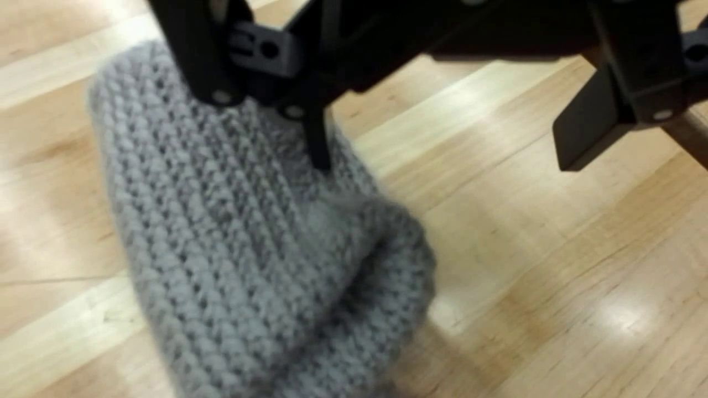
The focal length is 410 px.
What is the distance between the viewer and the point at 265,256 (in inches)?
5.58

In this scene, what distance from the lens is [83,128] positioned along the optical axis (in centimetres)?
20.2

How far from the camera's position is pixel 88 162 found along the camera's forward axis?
0.647 feet

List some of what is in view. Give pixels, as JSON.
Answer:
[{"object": "grey cloth", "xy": [220, 249]}]

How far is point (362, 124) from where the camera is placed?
0.715ft

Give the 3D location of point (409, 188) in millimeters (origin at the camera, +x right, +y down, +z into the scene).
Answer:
(27, -6, 211)

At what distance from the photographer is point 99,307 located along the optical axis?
17.9cm

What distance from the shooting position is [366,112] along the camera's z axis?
22.0cm

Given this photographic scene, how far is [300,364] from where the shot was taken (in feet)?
0.463

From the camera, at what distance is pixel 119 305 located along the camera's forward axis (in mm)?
180
